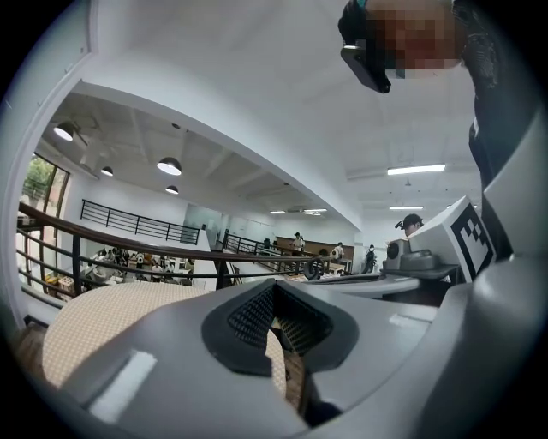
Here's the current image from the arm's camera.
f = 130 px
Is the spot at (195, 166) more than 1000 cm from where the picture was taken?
No.
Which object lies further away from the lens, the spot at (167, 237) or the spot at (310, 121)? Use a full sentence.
Measured from the camera, the farther of the spot at (167, 237) and the spot at (310, 121) is the spot at (167, 237).
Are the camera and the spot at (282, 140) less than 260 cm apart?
Yes.
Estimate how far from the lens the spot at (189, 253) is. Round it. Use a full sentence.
From the viewpoint of this photo, the spot at (189, 253) is 102 cm away.
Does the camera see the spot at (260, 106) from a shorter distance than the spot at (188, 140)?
Yes.
